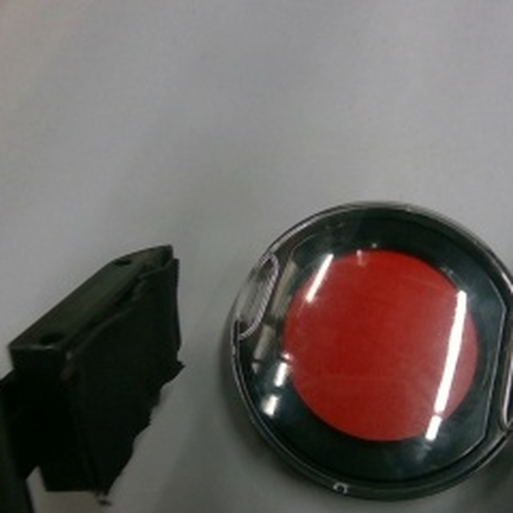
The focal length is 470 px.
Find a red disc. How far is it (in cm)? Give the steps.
Pixel: (379, 330)
Endpoints: (285, 345), (475, 345)
Size in pixels = 475 - 285 = 190 px
True size ≈ 3.9 cm
Depth = focal length × true size / size in pixels = 470 × 3.9 / 190 = 9.6 cm
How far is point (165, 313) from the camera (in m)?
0.083
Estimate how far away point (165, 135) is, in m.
0.128
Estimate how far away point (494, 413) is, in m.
0.091
